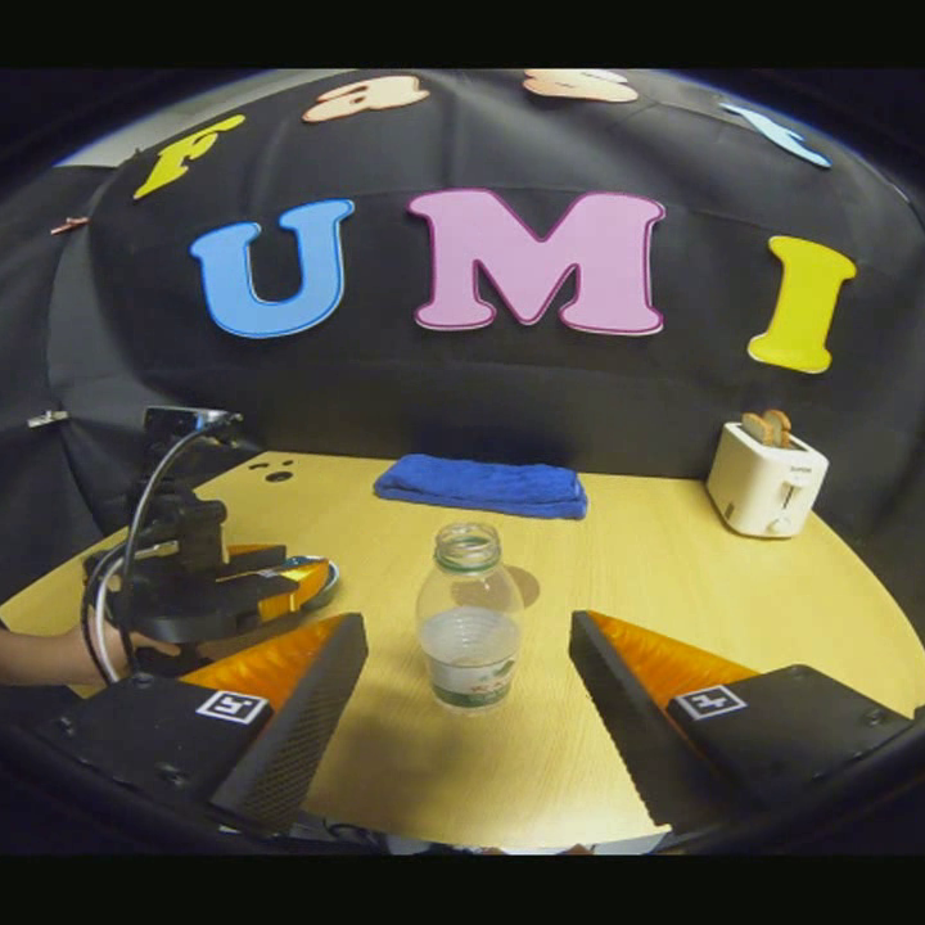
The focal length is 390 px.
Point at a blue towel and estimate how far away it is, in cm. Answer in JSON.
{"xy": [454, 483], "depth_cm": 67.0}
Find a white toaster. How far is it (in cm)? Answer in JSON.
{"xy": [762, 477], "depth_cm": 44.0}
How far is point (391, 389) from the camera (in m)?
0.652
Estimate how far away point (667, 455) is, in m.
0.644
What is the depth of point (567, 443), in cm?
67.3
